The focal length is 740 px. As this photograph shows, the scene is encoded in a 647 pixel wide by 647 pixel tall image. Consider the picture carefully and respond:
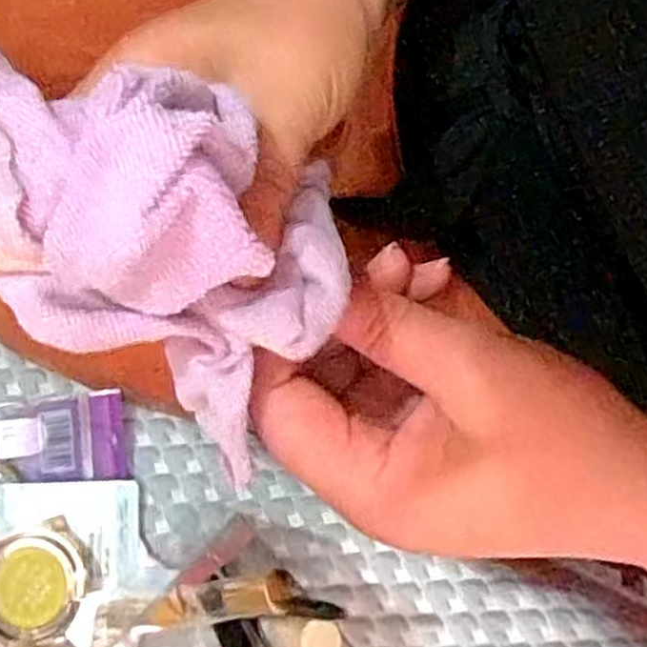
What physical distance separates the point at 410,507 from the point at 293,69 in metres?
0.13

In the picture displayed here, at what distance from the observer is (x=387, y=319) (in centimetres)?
22.5

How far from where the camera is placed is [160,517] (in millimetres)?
386

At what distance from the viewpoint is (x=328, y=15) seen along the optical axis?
8.73 inches

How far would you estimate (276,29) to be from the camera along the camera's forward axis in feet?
0.70

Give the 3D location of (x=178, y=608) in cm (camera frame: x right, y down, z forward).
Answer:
(-7.2, 13.4, 38.1)

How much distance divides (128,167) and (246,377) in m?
0.07

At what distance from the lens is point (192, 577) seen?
0.39 meters

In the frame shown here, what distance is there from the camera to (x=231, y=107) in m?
0.18

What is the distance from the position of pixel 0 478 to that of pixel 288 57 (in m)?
0.27

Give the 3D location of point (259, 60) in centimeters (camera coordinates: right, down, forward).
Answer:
(-1.9, -7.8, 20.9)

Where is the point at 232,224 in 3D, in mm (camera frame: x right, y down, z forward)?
(-20, -23, 164)

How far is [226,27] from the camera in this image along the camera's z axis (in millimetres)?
211

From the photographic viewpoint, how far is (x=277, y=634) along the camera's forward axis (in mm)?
312

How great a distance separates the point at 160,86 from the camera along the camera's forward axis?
16.0cm
